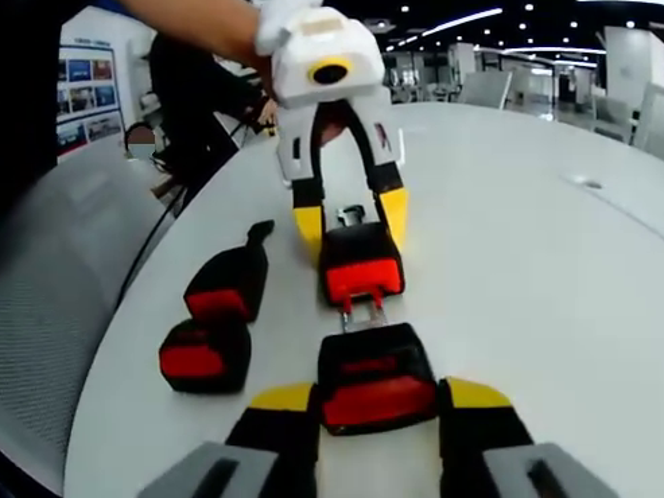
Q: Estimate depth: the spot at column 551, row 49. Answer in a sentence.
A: The depth is 334.8 cm.
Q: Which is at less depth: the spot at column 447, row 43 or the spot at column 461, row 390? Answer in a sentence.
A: That's the spot at column 461, row 390.
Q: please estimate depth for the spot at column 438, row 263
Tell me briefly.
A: 20.5 cm.
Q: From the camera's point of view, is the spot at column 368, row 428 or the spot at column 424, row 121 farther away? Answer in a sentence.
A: The spot at column 424, row 121 is further away.
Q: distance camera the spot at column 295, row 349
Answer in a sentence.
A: The spot at column 295, row 349 sits about 16.1 cm away.
